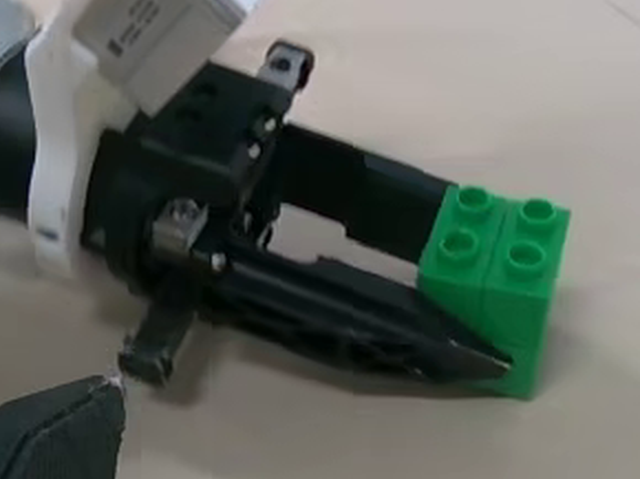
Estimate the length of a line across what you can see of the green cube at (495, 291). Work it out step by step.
Physical size ≈ 3.2 cm
Opposite edges: (418, 274), (549, 303)
Apparent size = √((549 - 418)² + (303 - 274)²) = 134 px
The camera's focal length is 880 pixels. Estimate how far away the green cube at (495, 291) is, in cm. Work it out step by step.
Distance from the camera = focal length · physical size / apparent size = 880 · 3.2 / 134 = 21.0 cm
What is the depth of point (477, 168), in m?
0.28
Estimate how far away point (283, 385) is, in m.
0.22
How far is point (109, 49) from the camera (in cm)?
17.4
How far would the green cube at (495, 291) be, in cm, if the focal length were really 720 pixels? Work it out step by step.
Distance from the camera = focal length · physical size / apparent size = 720 · 3.2 / 134 = 17.2 cm
